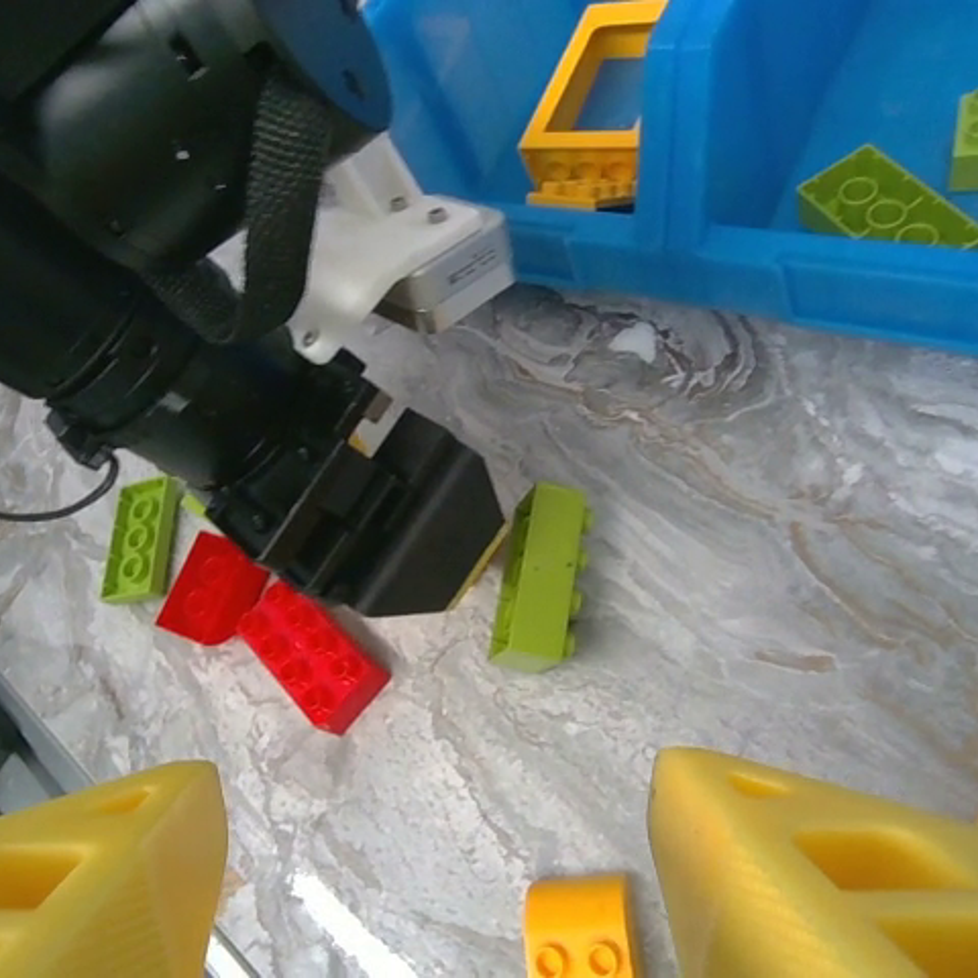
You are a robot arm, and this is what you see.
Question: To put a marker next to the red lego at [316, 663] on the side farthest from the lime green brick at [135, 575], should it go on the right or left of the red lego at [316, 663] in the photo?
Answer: right

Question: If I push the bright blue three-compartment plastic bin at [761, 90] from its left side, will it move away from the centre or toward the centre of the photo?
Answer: away from the centre

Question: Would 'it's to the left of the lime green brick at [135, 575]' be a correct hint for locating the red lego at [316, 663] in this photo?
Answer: no

